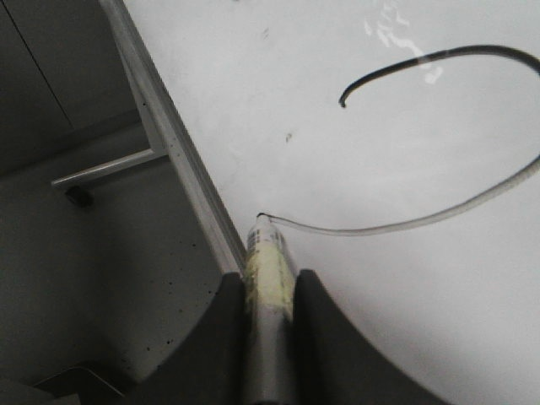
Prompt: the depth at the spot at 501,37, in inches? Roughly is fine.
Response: It's 6 inches away.

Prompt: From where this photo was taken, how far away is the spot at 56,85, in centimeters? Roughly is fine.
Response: Close to 101 centimeters.

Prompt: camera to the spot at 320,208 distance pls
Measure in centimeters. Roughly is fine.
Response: Roughly 18 centimeters.

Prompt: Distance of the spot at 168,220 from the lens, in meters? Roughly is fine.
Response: Estimated at 1.15 meters.

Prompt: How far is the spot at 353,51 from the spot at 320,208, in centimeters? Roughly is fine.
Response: It comes to 7 centimeters.

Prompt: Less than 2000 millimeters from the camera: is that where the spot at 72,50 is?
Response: Yes

